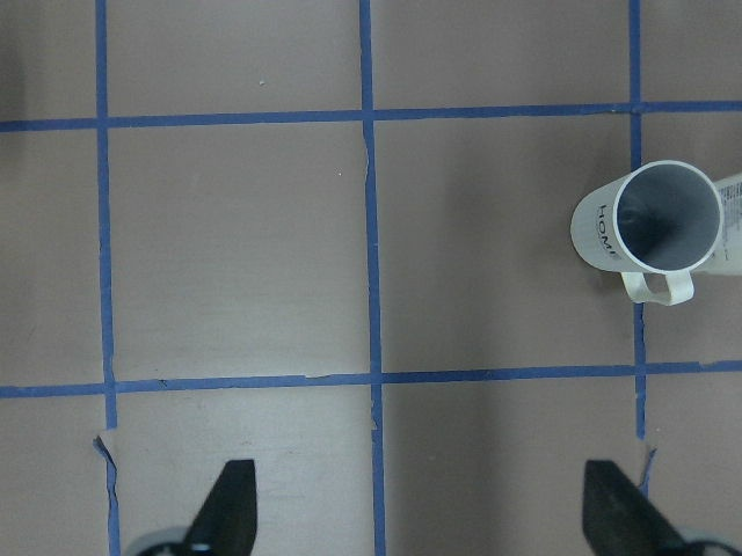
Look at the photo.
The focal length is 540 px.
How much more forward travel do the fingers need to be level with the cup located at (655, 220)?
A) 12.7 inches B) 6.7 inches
A
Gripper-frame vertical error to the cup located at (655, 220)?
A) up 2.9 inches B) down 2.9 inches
A
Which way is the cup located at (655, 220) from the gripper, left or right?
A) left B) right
B
